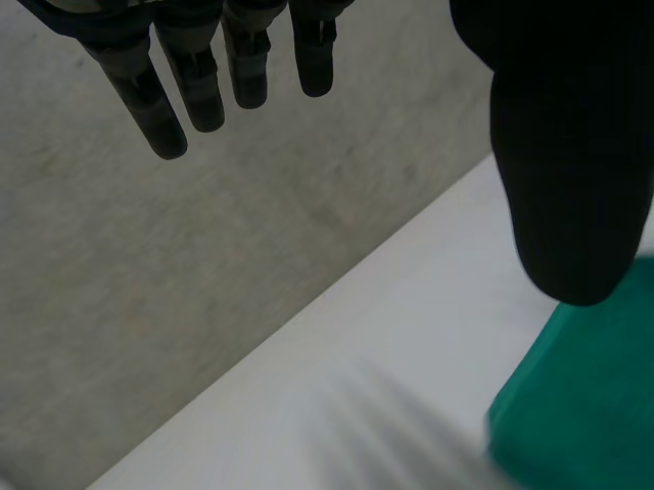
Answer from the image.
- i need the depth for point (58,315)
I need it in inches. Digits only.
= 22.3
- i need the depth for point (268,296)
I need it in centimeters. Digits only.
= 66.5
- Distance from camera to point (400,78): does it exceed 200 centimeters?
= No.
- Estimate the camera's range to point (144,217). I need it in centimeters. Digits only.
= 59.7
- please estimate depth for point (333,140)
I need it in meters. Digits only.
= 0.685
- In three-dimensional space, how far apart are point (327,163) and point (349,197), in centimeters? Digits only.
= 7.0
